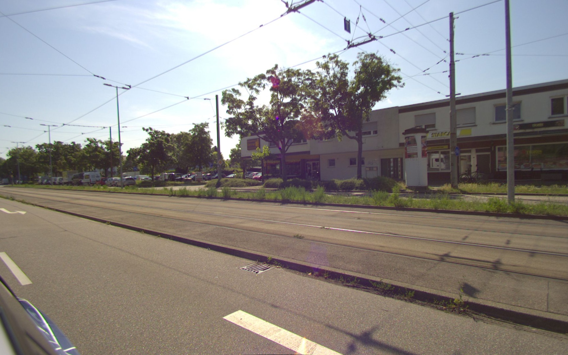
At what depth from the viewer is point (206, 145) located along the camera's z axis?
47.5m

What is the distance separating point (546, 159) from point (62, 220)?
3499cm

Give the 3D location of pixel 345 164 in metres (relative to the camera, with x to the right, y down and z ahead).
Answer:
(7.36, -1.36, 33.16)

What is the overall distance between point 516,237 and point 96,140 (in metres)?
69.1

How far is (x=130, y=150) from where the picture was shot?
152 feet

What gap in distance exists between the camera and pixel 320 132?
29664 mm

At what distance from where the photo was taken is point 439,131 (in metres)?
25.1

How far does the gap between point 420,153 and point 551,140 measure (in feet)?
36.5

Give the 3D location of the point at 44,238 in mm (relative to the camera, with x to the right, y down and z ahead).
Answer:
(-6235, 1602, 7814)

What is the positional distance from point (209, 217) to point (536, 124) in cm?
2376

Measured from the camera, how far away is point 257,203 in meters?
14.7

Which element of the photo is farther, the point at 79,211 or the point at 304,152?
the point at 304,152

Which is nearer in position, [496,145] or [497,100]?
[497,100]

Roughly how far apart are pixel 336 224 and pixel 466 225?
3191 mm

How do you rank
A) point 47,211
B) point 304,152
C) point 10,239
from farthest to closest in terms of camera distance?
point 304,152 → point 47,211 → point 10,239

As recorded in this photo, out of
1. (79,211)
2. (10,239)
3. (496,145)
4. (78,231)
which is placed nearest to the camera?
(10,239)

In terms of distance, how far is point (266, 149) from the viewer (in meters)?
38.5

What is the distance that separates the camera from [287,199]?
45.5 feet

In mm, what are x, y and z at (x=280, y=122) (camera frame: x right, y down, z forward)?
(44, -4935, 28024)

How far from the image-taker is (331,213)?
1058 cm

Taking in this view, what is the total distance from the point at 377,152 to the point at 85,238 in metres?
27.8

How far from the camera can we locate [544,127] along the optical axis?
68.1 ft

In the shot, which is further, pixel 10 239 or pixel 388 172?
pixel 388 172
